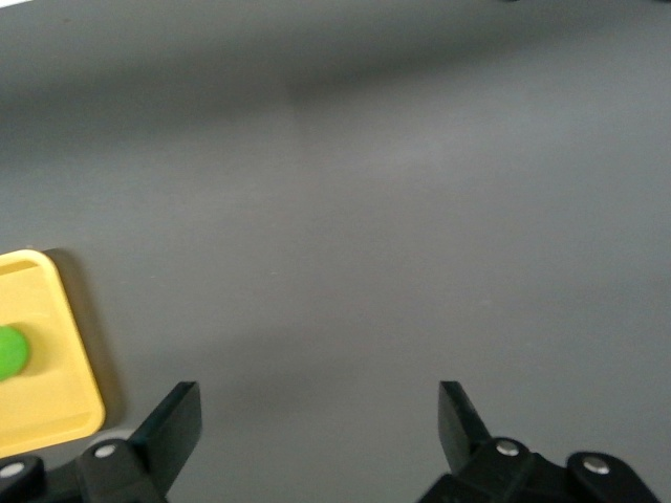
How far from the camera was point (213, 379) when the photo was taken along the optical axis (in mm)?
567

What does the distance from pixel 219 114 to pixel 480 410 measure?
54.0 cm

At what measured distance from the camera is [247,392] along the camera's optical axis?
569 mm

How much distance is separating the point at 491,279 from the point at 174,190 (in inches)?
17.38

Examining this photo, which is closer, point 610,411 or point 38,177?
point 38,177

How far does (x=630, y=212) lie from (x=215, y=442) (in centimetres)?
65.7

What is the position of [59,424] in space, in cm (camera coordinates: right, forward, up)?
(-39.4, 56.8, -24.3)

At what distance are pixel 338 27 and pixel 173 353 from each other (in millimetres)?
487

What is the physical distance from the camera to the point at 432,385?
1.864 ft

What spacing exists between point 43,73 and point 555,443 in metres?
0.86

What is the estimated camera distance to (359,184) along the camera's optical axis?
1.757 ft

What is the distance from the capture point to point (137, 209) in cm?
53.9

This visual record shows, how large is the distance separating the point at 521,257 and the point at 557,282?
6.2cm

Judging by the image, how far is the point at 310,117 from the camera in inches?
20.68

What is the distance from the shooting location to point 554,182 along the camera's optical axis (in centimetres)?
53.5

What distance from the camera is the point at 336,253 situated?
21.48 inches

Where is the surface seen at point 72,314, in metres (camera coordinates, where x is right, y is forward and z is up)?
(-0.367, 0.556, -0.086)

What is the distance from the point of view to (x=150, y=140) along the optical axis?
52.9cm

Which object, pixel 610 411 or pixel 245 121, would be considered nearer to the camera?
pixel 245 121

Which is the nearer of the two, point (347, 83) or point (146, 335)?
point (347, 83)

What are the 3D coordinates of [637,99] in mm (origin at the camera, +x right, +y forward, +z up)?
(390, 523, 201)
